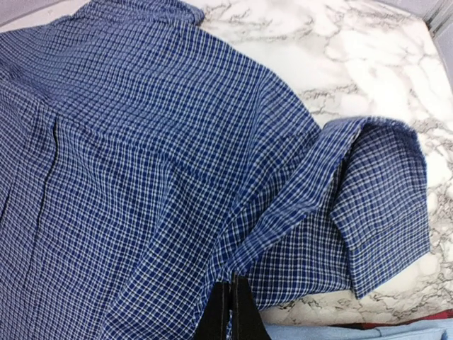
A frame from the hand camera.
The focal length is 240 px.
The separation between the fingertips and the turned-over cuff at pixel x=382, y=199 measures 16cm.
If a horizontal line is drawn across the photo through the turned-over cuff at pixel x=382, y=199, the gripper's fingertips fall below it.
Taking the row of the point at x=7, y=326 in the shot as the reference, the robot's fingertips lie above it.
